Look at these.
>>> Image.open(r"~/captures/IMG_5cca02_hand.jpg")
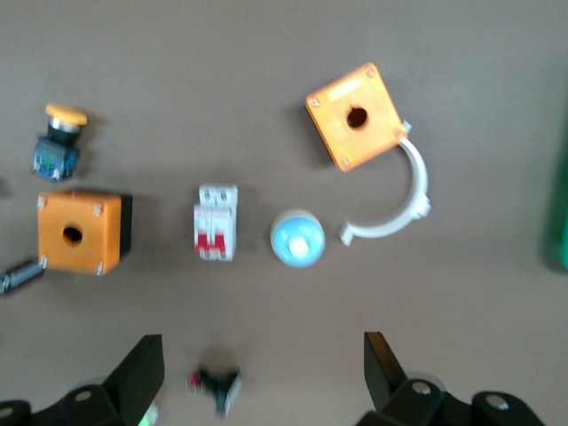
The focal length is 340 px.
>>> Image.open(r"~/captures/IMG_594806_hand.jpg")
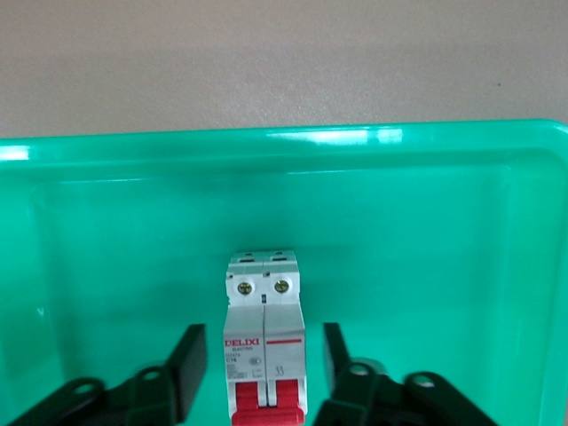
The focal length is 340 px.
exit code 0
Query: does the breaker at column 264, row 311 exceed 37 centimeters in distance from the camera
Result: nope
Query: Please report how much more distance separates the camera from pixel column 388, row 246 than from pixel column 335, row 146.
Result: 4.4 centimeters
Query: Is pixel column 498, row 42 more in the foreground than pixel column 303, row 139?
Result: nope
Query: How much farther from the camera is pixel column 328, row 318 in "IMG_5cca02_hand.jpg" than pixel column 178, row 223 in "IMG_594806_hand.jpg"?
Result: 24.3 centimeters
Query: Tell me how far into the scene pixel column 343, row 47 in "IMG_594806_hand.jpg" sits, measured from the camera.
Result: 18.4 centimeters
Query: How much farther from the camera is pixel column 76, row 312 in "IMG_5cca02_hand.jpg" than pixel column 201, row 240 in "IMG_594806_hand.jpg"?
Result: 24.1 centimeters
